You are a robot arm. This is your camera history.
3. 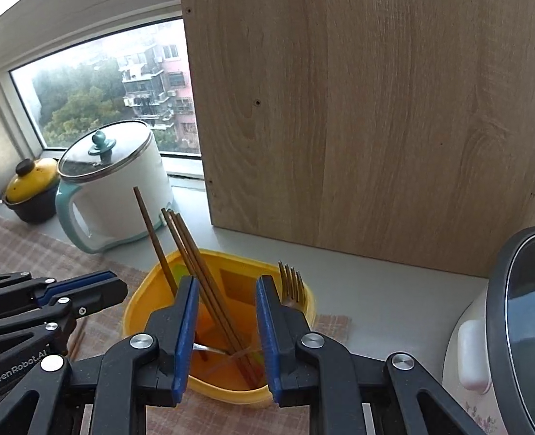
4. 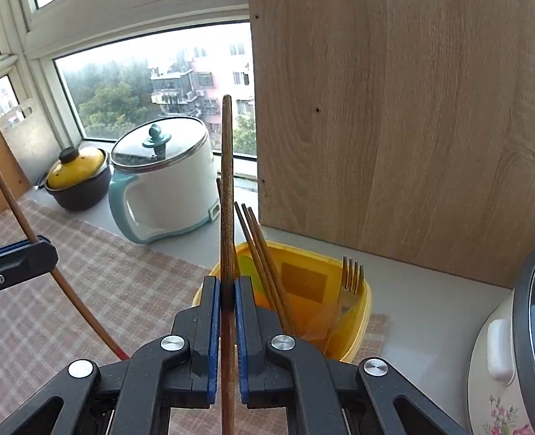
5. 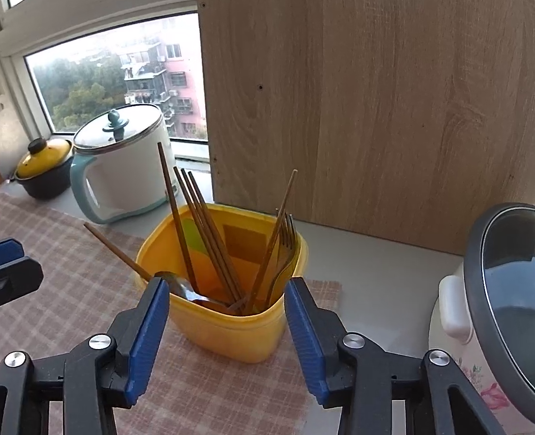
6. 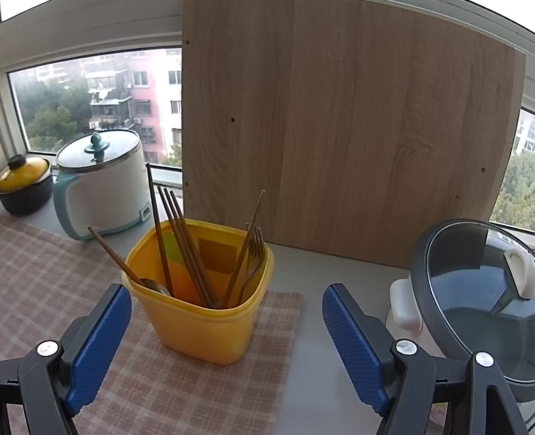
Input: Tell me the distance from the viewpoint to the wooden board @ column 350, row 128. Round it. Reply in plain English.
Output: The wooden board @ column 350, row 128 is at a depth of 41 cm.
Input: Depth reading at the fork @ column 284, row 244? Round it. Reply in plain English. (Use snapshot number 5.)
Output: The fork @ column 284, row 244 sits 28 cm from the camera.
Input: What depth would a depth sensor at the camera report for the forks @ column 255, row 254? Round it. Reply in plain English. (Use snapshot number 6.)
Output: Looking through the camera, the forks @ column 255, row 254 is about 32 cm away.
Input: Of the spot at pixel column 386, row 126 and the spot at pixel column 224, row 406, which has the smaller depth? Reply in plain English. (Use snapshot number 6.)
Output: Measured from the camera, the closer of the spot at pixel column 386, row 126 and the spot at pixel column 224, row 406 is the spot at pixel column 224, row 406.
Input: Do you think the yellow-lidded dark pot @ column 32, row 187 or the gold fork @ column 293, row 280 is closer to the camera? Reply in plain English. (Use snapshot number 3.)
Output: Out of the yellow-lidded dark pot @ column 32, row 187 and the gold fork @ column 293, row 280, closest to the camera is the gold fork.
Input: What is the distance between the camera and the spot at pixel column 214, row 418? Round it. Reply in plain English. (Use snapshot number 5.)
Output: The spot at pixel column 214, row 418 has a depth from the camera of 26 cm.
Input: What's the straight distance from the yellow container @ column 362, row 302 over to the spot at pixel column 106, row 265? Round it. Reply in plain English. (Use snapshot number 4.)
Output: Between the yellow container @ column 362, row 302 and the spot at pixel column 106, row 265, the distance is 41 cm.
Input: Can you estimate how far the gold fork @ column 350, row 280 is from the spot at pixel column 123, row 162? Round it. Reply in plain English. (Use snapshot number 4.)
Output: The vector from the spot at pixel column 123, row 162 to the gold fork @ column 350, row 280 has a length of 36 cm.
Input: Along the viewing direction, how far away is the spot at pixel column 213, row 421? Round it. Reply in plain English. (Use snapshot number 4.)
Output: The spot at pixel column 213, row 421 is at a depth of 28 cm.
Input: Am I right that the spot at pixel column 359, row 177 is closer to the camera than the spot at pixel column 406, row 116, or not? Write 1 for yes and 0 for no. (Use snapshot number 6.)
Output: 0
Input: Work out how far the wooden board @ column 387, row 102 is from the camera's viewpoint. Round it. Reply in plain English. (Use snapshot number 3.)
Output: From where the picture was taken, the wooden board @ column 387, row 102 is about 29 cm away.
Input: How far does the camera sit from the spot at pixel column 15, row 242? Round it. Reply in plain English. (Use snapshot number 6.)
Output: The distance from the camera to the spot at pixel column 15, row 242 is 45 cm.
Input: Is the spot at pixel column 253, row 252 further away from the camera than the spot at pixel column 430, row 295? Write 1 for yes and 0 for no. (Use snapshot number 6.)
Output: 1
